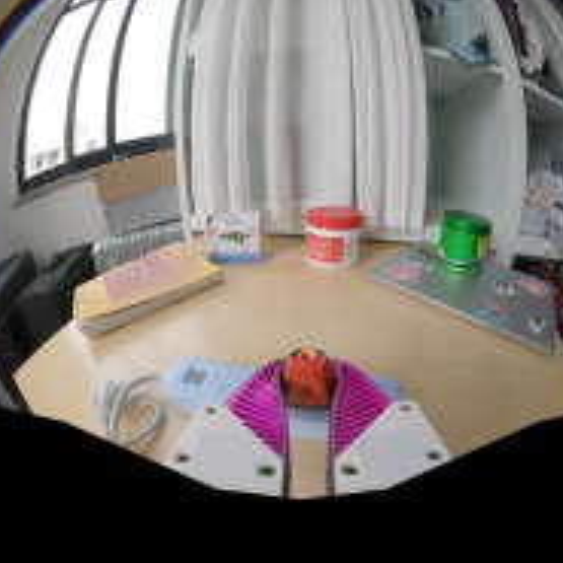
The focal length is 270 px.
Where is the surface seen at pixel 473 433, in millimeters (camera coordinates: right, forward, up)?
(154, 147, -134)

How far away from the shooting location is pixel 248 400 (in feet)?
0.348

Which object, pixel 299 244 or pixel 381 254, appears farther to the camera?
pixel 299 244

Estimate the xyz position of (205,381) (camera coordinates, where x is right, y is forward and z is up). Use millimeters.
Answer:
(-62, 199, -82)

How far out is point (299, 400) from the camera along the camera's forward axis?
0.417ft

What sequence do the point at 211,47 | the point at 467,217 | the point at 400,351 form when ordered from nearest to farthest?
the point at 400,351, the point at 467,217, the point at 211,47

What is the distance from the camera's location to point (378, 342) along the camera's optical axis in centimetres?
27.5

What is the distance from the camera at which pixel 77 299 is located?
0.315 m

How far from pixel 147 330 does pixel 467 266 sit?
47.7 cm

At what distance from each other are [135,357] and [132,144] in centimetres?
110.5

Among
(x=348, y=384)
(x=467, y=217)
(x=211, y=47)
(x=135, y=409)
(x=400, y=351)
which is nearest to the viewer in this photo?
(x=348, y=384)

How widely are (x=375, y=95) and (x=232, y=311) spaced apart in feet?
1.409

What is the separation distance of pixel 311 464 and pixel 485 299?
1.009 ft

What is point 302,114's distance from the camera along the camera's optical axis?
454 millimetres

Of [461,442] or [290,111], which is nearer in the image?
[461,442]

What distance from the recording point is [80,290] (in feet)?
1.129

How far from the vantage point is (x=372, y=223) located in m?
0.462

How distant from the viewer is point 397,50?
307 mm

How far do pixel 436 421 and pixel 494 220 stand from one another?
0.576m

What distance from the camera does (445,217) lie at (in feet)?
1.193

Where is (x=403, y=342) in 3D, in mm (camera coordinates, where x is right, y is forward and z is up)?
(133, 269, -70)

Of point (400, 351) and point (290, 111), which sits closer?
point (400, 351)

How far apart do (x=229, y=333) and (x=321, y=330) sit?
0.351 feet
